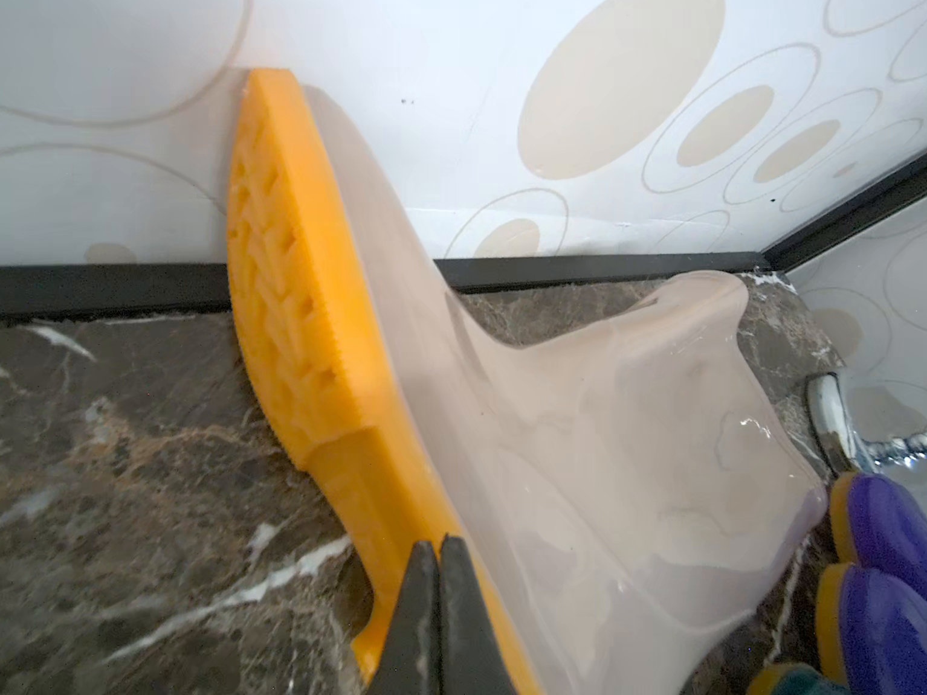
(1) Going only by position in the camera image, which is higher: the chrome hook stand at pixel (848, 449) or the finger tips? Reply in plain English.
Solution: The chrome hook stand at pixel (848, 449) is higher in the camera image.
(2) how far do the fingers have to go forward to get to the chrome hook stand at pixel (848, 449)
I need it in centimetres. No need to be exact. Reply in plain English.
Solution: Looking down the gripper's axis, the fingertips are behind the chrome hook stand by 18 centimeters.
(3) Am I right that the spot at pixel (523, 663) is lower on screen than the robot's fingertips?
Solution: Yes.
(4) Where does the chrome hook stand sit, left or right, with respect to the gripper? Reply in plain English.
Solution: For alignment with the chrome hook stand, the direction of travel is right.
